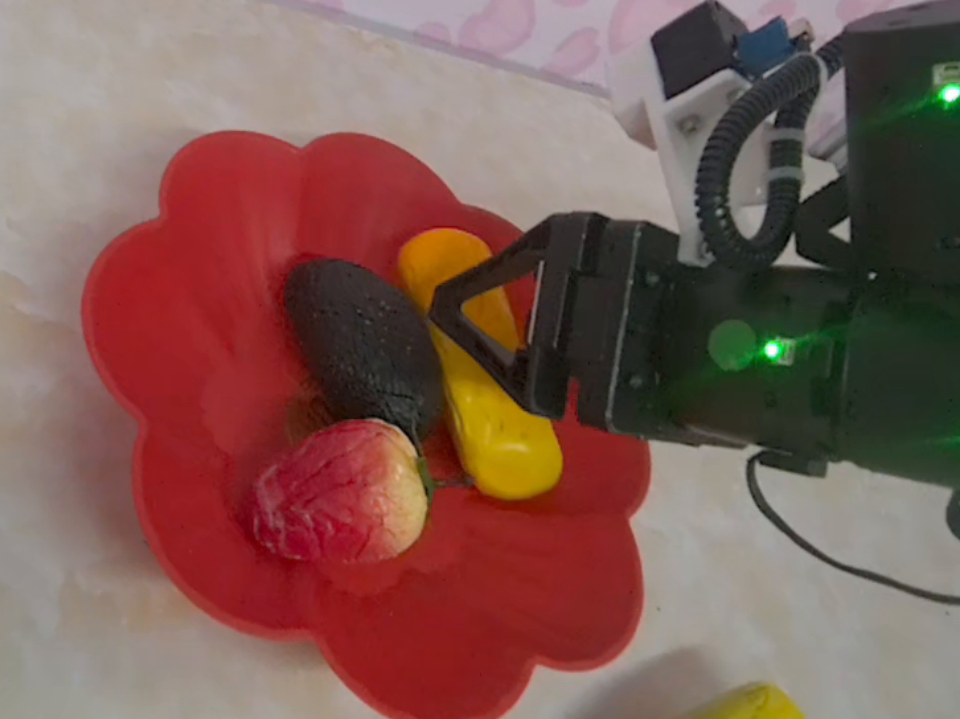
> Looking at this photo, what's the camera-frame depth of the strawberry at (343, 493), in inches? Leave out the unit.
13.0
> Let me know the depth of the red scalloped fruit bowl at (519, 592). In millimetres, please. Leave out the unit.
368
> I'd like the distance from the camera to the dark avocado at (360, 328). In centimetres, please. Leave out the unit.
37.3
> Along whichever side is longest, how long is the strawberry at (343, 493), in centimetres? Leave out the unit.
6.9
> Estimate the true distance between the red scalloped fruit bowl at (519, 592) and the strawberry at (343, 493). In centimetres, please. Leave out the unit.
9.4
